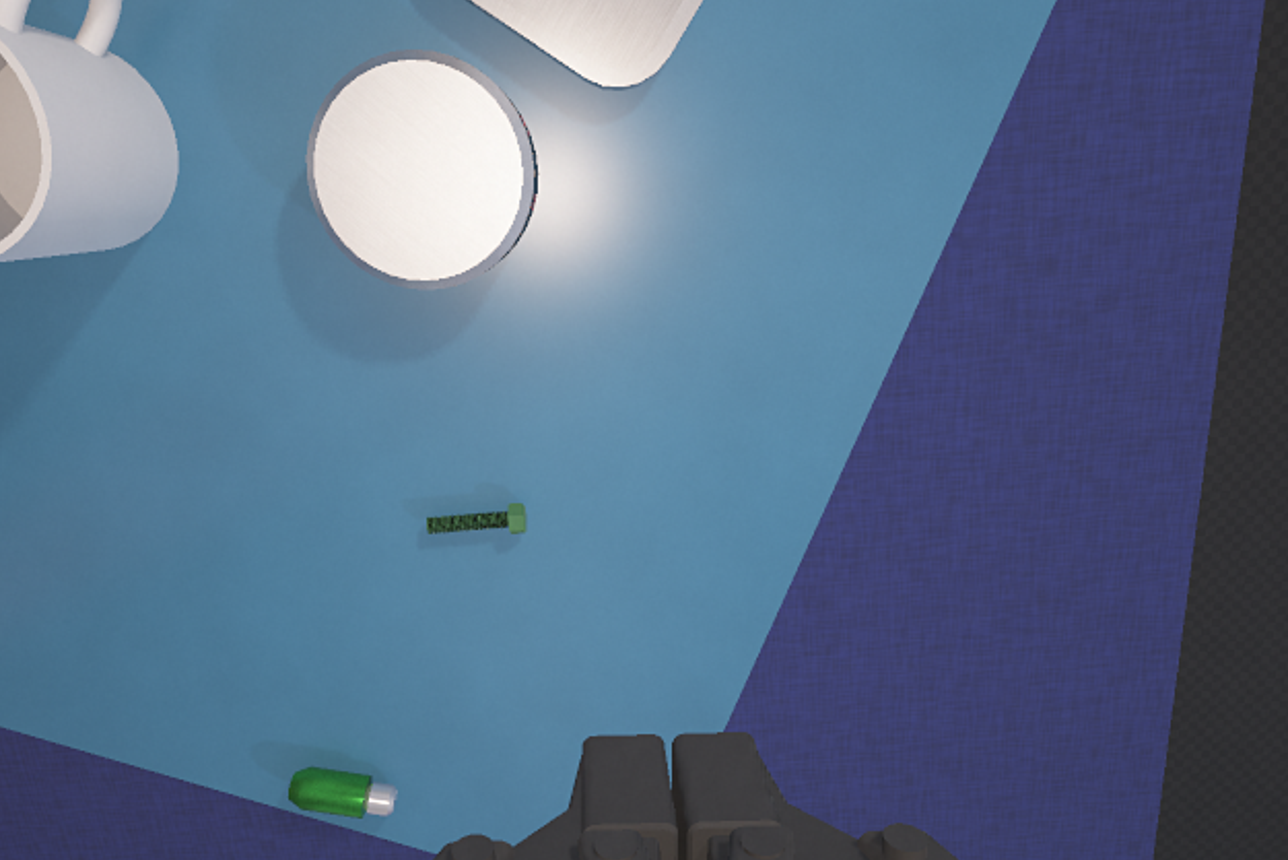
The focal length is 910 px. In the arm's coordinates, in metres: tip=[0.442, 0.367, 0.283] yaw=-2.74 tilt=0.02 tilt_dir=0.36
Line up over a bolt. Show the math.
Bolt: at (481, 520)
Where the gripper would land: (617, 374)
Error right in the image ~ -0.062 m
Error up in the image ~ -0.063 m
Image right, in the arm's axes = (cos(yaw), sin(yaw)) = (cos(-2.74), sin(-2.74)) = (-0.920, -0.391)
Image up, in the arm's axes = (-sin(yaw), cos(yaw)) = (0.391, -0.920)
Move = error right * image right + error up * image up = -0.062 * (-0.920, -0.391) + (-0.063) * (0.391, -0.920) = (0.032, 0.082) m
Target = tip + move = (0.442, 0.367) + (0.032, 0.082) = (0.474, 0.449) m
Distance to move = sqrt(0.032**2 + 0.082**2) = 0.088 m
Lined up before the move (within 0.02 m)? 0.088 >= 0.02, so no
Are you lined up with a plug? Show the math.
Plug: at (341, 792)
Where the gripper would land: (617, 374)
Error right in the image ~ -0.136 m
Error up in the image ~ -0.197 m
Image right, in the arm's axes = (cos(yaw), sin(yaw)) = (cos(-2.74), sin(-2.74)) = (-0.920, -0.391)
Image up, in the arm's axes = (-sin(yaw), cos(yaw)) = (0.391, -0.920)
Move = error right * image right + error up * image up = -0.136 * (-0.920, -0.391) + (-0.197) * (0.391, -0.920) = (0.048, 0.234) m
Target = tip + move = (0.442, 0.367) + (0.048, 0.234) = (0.490, 0.601) m
Distance to move = sqrt(0.048**2 + 0.234**2) = 0.239 m
Lined up (within 0.02 m)? 0.239 >= 0.02, so no
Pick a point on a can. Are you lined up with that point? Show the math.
Can: at (421, 170)
Where the gripper would land: (617, 374)
Error right in the image ~ -0.072 m
Error up in the image ~ 0.084 m
Image right, in the arm's axes = (cos(yaw), sin(yaw)) = (cos(-2.74), sin(-2.74)) = (-0.920, -0.391)
Image up, in the arm's axes = (-sin(yaw), cos(yaw)) = (0.391, -0.920)
Move = error right * image right + error up * image up = -0.072 * (-0.920, -0.391) + 0.084 * (0.391, -0.920) = (0.099, -0.049) m
Target = tip + move = (0.442, 0.367) + (0.099, -0.049) = (0.541, 0.318) m
Distance to move = sqrt(0.099**2 + (-0.049)**2) = 0.110 m
Lined up (within 0.02 m)? 0.110 >= 0.02, so no
